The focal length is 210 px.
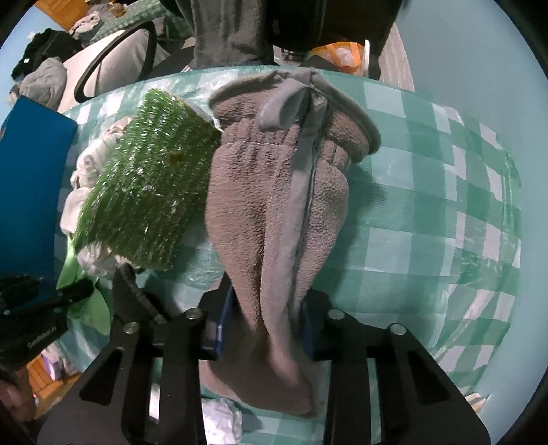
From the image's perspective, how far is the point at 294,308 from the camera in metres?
0.088

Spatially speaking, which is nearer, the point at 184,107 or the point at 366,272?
the point at 184,107

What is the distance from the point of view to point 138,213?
0.105 m

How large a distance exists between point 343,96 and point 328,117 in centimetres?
1.2

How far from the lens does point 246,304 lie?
9.1 cm

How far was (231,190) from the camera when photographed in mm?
84

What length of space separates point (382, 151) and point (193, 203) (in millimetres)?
135

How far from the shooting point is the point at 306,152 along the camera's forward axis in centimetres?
7.9

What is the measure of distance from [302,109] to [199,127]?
5.8 cm

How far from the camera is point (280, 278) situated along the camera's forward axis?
0.082 meters

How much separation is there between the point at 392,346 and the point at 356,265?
7.5 centimetres

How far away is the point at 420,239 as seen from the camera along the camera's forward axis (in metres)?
0.122

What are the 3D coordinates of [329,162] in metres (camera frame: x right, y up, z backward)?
(0.027, 0.025, -0.082)

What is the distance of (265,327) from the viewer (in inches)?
3.58

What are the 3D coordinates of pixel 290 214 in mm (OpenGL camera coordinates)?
(10, 3, -80)

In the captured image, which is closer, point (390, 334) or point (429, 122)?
point (390, 334)

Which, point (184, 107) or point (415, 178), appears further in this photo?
point (415, 178)

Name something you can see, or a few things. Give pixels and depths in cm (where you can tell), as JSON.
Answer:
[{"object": "chair", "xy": [113, 68]}, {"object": "glittery green scrubber", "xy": [147, 192], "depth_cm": 10.1}, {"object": "brown fleece mitten", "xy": [274, 205], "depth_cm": 8.2}]
